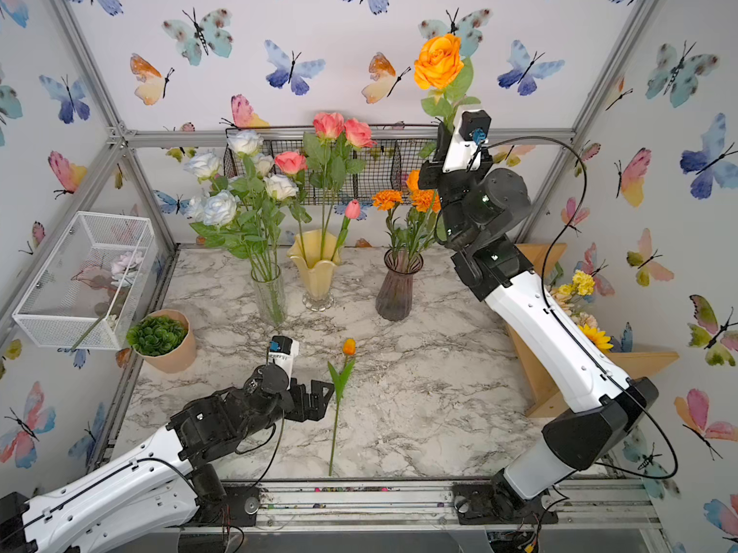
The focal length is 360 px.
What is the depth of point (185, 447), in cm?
48.8
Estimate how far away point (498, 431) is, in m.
0.854
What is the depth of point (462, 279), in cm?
53.0
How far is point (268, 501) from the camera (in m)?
0.763
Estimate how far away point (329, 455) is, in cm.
82.0
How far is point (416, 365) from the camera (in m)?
0.964
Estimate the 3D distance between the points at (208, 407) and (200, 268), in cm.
71.1
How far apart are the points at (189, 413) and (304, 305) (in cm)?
58.5
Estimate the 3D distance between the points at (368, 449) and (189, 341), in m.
0.486
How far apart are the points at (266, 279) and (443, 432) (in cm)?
57.1
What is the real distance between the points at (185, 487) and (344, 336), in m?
0.528
